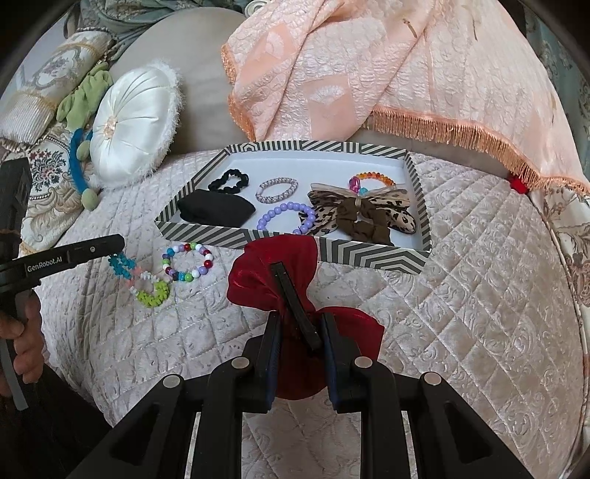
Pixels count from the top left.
what depth is the spot at <254, 333> at
around 19 centimeters
Ranking the spot at <322, 250> and the spot at <311, 167> by distance from the camera, which comes out farther?
the spot at <311, 167>
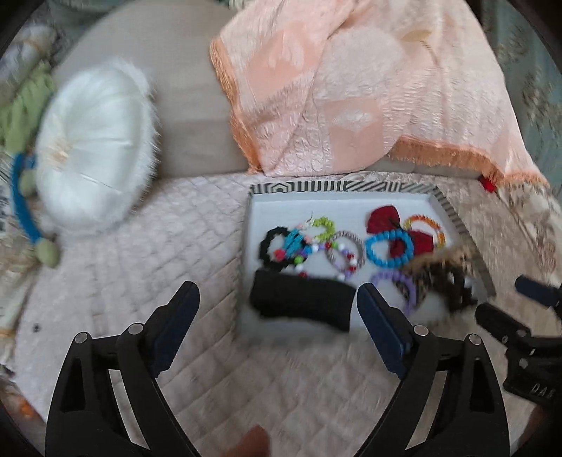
what depth is the spot at <451, 289> at
around 20 centimeters
Ranking the spot at <195, 371> and the spot at <329, 86> by distance from the camera, which comes out farther?
the spot at <329, 86>
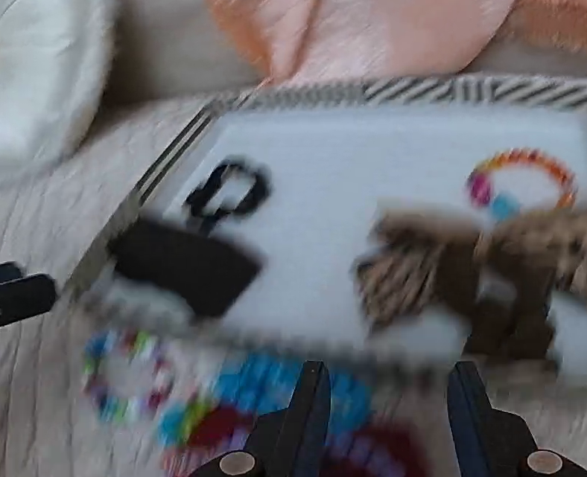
what depth is the spot at <103, 236> at
around 31 centimeters
Ranking the spot at <576, 21> and the spot at <56, 179> by distance from the camera, which comes out farther?
the spot at <56, 179>
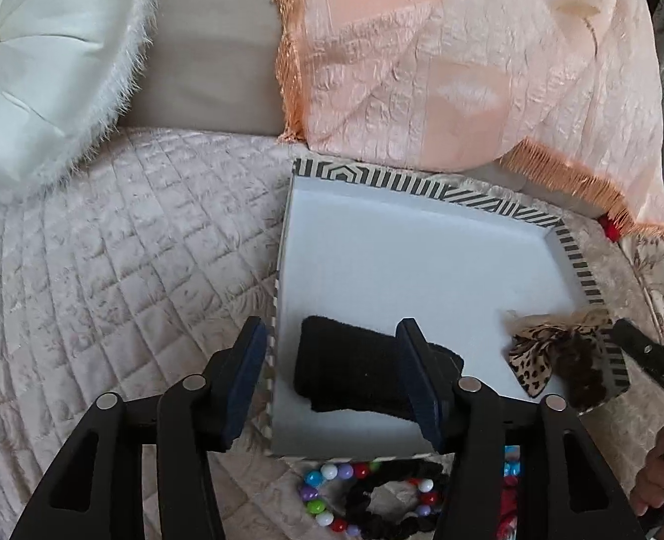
what depth is the spot at <519, 403> at
around 7 centimeters
